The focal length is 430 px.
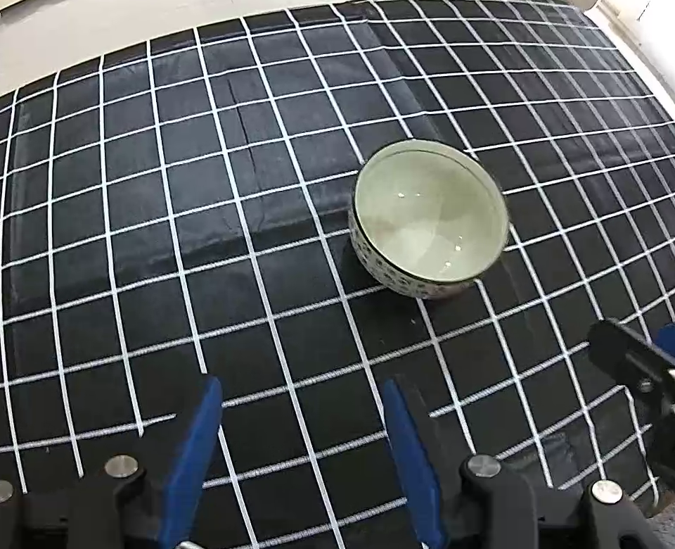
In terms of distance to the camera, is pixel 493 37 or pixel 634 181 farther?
pixel 493 37

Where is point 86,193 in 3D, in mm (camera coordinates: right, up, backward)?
(-197, 64, -295)

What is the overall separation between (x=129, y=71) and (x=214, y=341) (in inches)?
10.98

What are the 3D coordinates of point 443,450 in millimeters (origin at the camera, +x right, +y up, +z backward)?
(23, -37, -84)

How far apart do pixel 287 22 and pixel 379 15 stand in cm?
10.4

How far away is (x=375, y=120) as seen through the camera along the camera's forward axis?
0.353 m

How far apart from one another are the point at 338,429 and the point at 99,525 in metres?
0.210

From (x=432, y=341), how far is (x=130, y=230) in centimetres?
23.0

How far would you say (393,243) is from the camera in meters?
0.304

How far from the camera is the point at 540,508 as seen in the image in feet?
0.224

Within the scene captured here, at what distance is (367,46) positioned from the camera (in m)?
0.390

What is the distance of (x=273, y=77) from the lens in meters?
0.359

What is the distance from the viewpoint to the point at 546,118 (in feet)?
1.270

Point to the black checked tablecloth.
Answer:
[125,235]

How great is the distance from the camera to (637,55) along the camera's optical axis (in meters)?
1.295

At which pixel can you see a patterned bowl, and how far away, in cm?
[431,221], 31.1 cm

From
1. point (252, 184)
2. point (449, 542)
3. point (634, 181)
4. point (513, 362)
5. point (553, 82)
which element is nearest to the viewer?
point (449, 542)

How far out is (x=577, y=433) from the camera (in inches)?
10.77

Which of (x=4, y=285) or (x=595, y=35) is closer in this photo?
(x=4, y=285)
